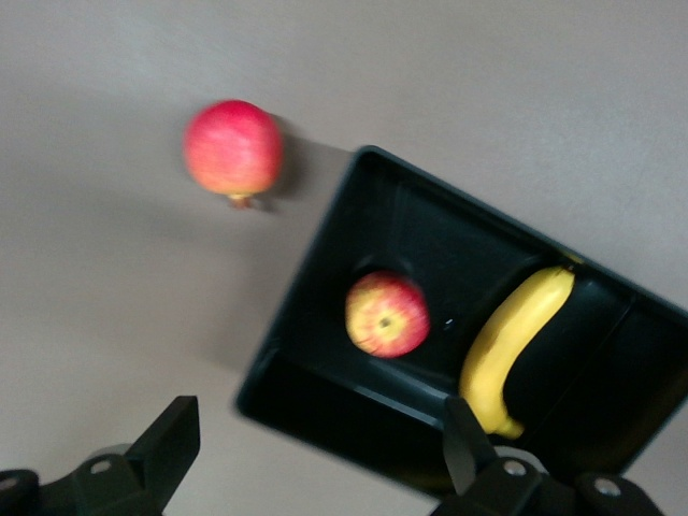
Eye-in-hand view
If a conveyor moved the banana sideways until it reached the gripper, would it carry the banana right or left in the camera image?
left

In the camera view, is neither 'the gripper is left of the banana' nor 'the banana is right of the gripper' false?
yes

